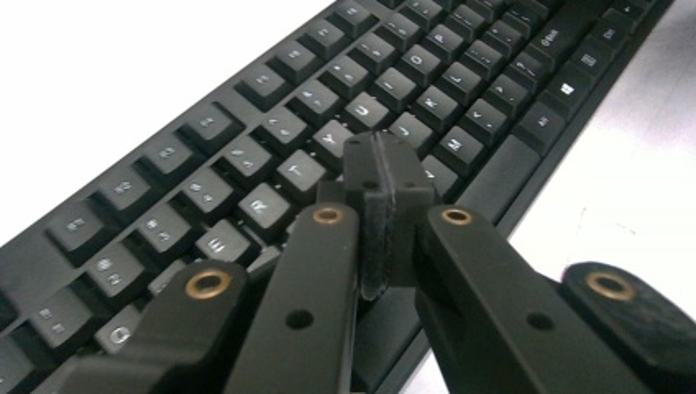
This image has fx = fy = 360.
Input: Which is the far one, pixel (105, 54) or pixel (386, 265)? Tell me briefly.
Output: It's pixel (105, 54).
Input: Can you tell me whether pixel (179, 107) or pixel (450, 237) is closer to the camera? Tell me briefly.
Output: Pixel (450, 237) is nearer.
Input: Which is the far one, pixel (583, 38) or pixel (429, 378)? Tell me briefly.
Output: I think pixel (583, 38).
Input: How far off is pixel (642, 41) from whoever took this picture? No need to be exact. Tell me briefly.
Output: Its depth is about 0.18 meters.
